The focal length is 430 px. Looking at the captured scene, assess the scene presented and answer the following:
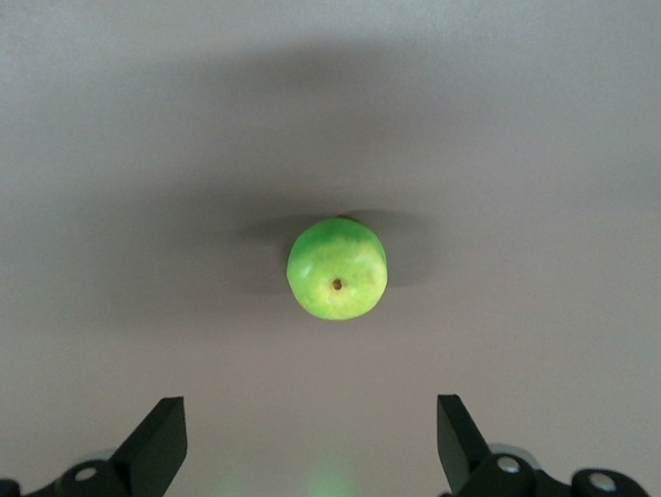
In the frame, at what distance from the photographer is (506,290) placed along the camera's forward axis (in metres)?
0.392

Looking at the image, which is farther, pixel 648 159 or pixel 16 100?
pixel 16 100

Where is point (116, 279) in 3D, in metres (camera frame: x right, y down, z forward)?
(-0.211, 0.031, 0.424)

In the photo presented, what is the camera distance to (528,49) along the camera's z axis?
11.74 inches

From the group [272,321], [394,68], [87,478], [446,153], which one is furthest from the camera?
[272,321]

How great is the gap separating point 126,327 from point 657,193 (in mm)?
509

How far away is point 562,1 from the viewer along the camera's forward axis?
0.928 ft

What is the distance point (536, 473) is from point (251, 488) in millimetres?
558

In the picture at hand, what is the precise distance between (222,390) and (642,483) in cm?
51.0

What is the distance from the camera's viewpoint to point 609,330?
1.323 feet

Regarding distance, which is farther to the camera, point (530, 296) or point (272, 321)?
point (272, 321)

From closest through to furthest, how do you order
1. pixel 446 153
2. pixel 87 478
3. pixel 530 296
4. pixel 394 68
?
pixel 87 478, pixel 394 68, pixel 446 153, pixel 530 296

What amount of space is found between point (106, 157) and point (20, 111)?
7.4cm

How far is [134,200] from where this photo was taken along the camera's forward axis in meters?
0.382

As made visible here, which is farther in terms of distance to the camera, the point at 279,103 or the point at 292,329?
the point at 292,329

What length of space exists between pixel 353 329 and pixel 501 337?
146mm

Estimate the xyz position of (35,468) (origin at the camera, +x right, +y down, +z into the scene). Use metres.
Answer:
(-0.401, 0.300, 0.587)

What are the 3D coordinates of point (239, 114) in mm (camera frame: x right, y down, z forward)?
(-72, -106, 339)

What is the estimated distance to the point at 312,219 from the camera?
37.6 cm

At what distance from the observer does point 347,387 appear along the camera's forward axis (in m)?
0.467

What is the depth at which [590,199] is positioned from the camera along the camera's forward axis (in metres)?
0.345

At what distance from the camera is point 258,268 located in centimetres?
40.5

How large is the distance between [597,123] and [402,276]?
0.647 feet
